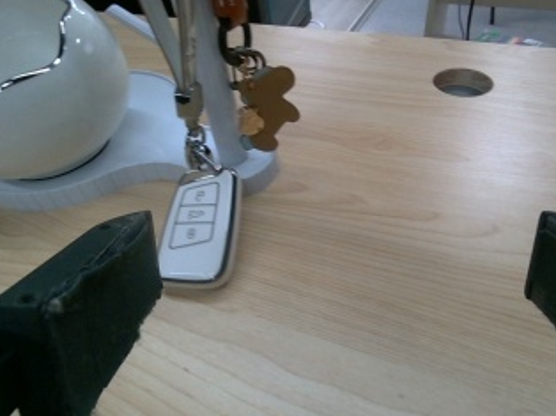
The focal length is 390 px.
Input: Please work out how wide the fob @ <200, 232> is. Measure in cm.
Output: 3.9
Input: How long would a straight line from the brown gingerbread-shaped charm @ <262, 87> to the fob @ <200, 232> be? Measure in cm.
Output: 9.0
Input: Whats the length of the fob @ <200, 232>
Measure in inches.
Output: 2.5
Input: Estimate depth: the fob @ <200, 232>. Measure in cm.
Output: 20.1
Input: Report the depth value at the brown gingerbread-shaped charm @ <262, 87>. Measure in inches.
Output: 8.7
